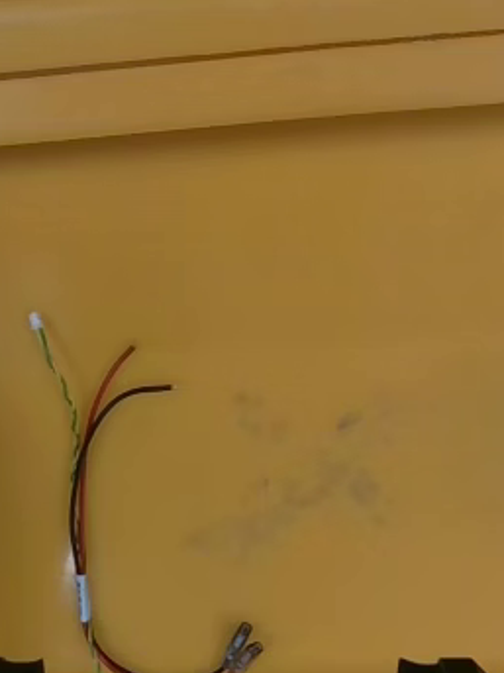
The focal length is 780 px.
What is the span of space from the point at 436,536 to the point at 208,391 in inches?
4.12

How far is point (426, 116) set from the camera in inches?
9.45

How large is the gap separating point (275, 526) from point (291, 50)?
0.18m

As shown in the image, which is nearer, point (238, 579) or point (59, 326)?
point (59, 326)

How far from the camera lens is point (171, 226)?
0.25m

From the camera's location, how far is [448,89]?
0.18 meters

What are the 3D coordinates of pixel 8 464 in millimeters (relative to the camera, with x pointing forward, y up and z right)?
(289, -48, -91)

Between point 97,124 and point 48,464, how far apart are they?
151mm

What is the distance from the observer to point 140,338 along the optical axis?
0.27 metres

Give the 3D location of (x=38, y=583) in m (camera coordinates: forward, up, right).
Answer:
(0.310, -0.099, -0.086)

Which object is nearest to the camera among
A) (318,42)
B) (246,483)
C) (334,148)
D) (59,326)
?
(318,42)

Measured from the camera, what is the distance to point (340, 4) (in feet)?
0.56

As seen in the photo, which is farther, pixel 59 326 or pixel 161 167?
pixel 59 326

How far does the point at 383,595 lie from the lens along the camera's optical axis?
31.0cm

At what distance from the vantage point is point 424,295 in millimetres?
262

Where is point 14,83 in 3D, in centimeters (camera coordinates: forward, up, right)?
(17.7, 5.9, -5.6)

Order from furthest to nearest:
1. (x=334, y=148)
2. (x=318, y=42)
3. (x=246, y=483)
(x=246, y=483) > (x=334, y=148) > (x=318, y=42)

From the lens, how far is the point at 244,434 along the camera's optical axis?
0.929 feet

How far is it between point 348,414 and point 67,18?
166 mm

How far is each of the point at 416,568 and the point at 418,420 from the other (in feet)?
0.21

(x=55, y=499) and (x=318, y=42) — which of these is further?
(x=55, y=499)

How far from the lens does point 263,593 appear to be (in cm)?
31.0

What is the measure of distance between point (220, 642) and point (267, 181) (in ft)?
0.62
